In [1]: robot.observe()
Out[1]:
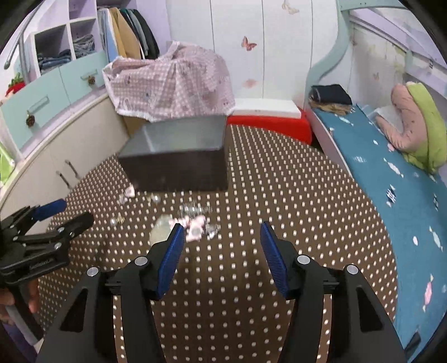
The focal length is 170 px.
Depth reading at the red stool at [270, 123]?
116.4 cm.

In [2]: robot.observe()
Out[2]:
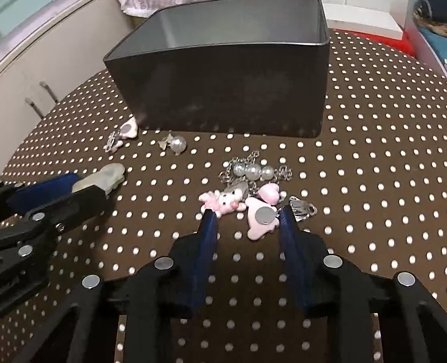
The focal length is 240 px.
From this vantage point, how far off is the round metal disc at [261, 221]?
Looks like 12.6 cm.

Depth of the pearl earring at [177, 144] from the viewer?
The pearl earring at [177, 144] sits about 16.4 cm away.

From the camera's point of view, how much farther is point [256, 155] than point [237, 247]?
Point [256, 155] is 2.8 cm farther back.

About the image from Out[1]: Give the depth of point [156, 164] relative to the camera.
I'd estimate 20.2 cm.

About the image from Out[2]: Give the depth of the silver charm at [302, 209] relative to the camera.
It's about 12.8 cm away.

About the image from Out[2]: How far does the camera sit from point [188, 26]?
About 19.2 cm from the camera.

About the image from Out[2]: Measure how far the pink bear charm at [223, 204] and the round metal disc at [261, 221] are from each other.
2.3 cm

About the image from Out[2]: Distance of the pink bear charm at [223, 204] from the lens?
That's 13.3 cm.

